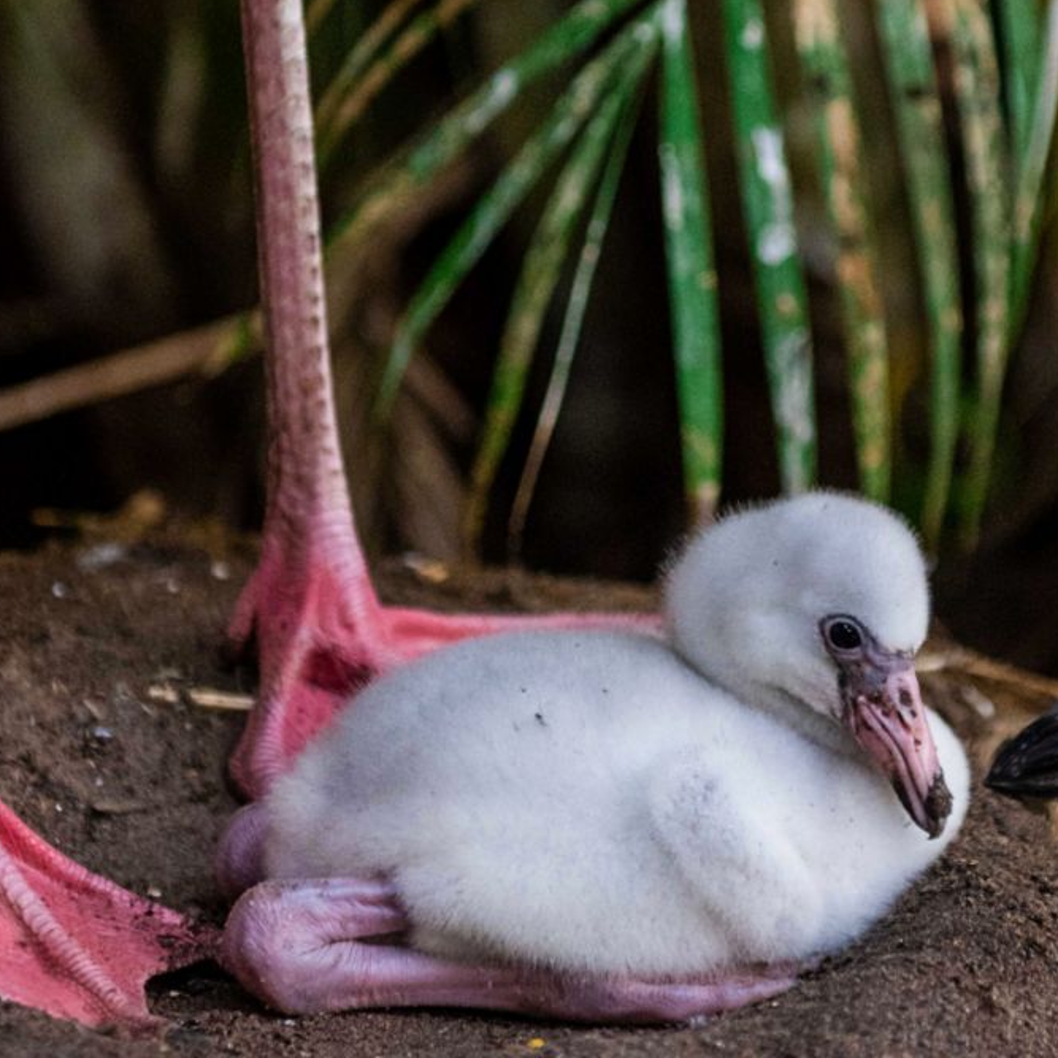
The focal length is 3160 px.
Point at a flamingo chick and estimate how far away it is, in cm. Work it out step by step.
Location: (616, 798)
Endpoints: (227, 950), (916, 676)
Size in the image = √((916 − 227)² + (950 − 676)²) = 741 px
Actual size ≈ 12.0 cm
Distance from the camera = focal length × actual size ÷ size in the image = 3160 × 12.0 ÷ 741 = 51.2 cm
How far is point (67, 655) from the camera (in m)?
0.601
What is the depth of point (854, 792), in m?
0.525
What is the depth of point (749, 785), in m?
0.509
